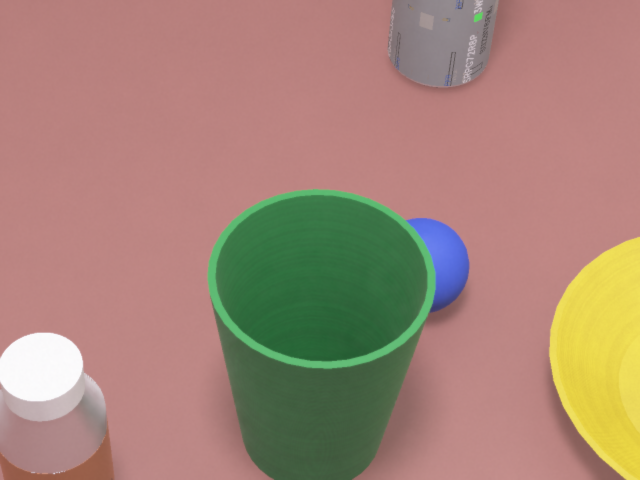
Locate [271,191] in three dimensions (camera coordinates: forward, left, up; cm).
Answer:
(73.3, 2.3, 2.3)

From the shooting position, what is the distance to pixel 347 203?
0.593m

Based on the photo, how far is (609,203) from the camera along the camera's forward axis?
737mm

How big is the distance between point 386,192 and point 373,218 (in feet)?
0.473

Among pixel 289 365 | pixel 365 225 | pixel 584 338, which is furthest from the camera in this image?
pixel 584 338

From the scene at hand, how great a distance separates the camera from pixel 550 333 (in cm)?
65.5

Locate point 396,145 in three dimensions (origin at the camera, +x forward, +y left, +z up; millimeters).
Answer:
(756, -38, 47)

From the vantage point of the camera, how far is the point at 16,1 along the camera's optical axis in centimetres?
81.3

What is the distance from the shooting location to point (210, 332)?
0.678 metres

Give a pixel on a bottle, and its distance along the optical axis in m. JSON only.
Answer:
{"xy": [51, 414], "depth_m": 0.546}

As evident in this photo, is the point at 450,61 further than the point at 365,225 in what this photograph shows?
Yes

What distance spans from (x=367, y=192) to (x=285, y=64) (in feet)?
0.316

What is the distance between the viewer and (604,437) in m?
0.629

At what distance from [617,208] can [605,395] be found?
0.117m

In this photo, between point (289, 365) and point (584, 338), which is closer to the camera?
point (289, 365)

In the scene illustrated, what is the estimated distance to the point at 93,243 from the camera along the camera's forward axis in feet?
2.324

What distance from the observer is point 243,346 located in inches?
21.61

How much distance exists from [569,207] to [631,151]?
52mm
